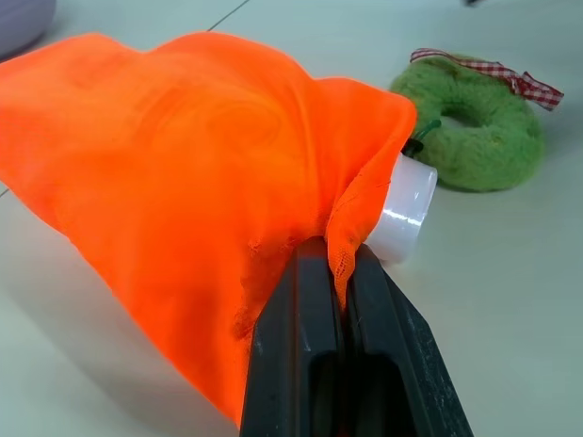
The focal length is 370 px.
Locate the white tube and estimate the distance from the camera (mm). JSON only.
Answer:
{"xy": [407, 208], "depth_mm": 113}

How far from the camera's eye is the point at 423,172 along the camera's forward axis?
0.393 ft

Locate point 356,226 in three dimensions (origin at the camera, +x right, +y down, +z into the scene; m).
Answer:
(0.015, 0.002, 0.086)

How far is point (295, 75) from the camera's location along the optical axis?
0.129m

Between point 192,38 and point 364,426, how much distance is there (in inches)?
6.60

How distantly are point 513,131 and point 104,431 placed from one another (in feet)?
0.627

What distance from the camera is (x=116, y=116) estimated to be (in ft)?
0.417

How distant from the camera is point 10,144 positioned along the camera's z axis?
0.425ft

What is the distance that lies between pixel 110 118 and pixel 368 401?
11.9cm

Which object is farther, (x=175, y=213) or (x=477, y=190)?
(x=477, y=190)

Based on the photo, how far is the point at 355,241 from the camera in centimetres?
8.1

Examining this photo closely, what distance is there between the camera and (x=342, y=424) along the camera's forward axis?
0.064 metres

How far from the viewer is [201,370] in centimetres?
9.4

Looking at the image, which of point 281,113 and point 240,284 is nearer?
point 240,284

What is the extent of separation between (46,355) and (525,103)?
227mm

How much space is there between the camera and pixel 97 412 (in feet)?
0.367

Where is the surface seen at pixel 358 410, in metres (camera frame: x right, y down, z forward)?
(0.011, 0.033, 0.063)

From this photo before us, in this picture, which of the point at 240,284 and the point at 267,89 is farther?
the point at 267,89
